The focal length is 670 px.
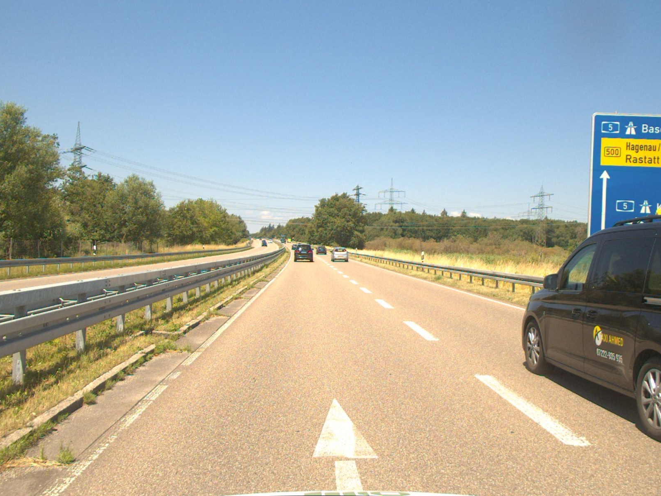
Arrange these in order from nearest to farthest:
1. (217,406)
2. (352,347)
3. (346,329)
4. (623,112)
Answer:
(217,406)
(352,347)
(346,329)
(623,112)

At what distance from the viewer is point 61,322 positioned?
7.59 metres

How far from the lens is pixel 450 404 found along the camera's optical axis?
6.54 metres

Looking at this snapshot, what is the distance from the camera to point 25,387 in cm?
663

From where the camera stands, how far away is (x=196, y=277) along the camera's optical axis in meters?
16.3

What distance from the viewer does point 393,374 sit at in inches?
315

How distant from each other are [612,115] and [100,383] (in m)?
16.3

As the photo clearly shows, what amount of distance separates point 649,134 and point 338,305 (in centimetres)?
975

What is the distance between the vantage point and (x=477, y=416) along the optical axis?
6156 millimetres

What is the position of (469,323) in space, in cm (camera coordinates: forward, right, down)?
(1360, 282, 145)

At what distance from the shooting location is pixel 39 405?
232 inches

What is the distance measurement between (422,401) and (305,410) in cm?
118

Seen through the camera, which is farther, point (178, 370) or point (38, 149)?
point (38, 149)

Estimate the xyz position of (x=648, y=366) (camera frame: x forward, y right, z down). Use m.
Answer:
(5.83, 2.76, 0.98)

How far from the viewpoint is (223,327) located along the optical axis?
40.6 ft

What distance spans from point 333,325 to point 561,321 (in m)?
5.75

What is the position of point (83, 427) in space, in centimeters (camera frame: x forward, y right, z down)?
(547, -203, 141)

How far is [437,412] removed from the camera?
6.16 meters

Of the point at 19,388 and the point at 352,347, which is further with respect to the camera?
the point at 352,347

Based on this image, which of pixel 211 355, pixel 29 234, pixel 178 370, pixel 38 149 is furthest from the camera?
pixel 29 234

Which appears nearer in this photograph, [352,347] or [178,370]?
[178,370]

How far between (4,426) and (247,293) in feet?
52.9

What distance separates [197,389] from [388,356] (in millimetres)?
3243
